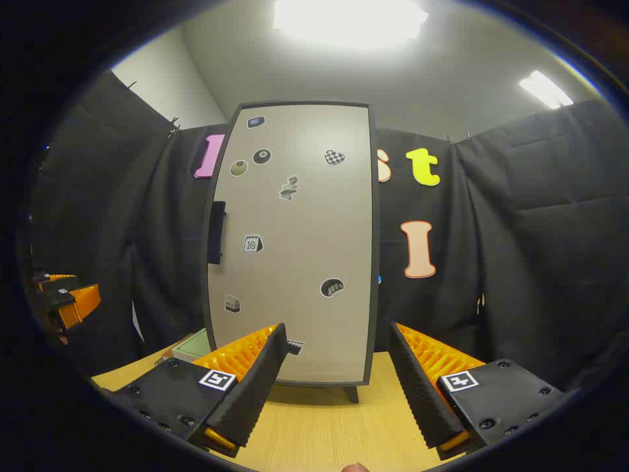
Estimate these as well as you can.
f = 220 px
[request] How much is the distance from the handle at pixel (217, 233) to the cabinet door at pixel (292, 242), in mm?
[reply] Approximately 160 mm.
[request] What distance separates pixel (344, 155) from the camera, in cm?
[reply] Approximately 43.1 cm.
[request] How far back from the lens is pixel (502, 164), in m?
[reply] Approximately 0.636 m.
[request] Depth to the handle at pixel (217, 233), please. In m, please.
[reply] Approximately 0.401 m.
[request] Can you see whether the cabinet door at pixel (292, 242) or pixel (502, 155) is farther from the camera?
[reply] Pixel (502, 155).
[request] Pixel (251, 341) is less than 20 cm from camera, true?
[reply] Yes.
